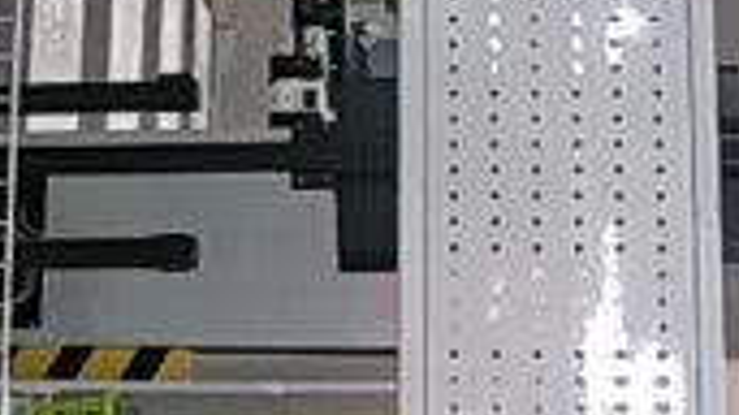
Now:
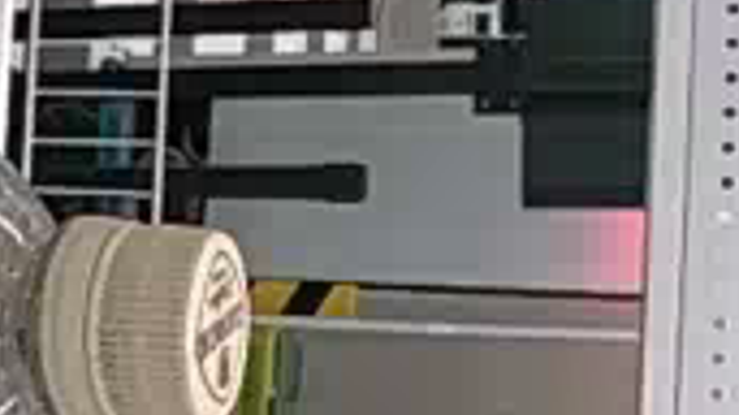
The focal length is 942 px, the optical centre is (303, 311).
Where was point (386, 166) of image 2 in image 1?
[214, 236]
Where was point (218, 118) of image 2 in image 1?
[53, 195]
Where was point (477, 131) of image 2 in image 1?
[295, 204]
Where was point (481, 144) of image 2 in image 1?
[300, 216]
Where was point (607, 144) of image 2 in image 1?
hidden
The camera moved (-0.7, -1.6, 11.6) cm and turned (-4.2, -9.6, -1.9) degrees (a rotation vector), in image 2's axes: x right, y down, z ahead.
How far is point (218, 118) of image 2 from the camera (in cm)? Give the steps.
Match in image 1: (53, 195)
Lens distortion: small
Corrected for the turn = (53, 195) rotated by (4.2, 9.6, 1.9) degrees = (219, 123)
Shift in y = 123 - 118 = 5 px, too small to triangulate
Depth ~ 235.4 cm
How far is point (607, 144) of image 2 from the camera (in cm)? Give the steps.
Match in image 1: hidden, so can't triangulate
Depth ~ 140.5 cm
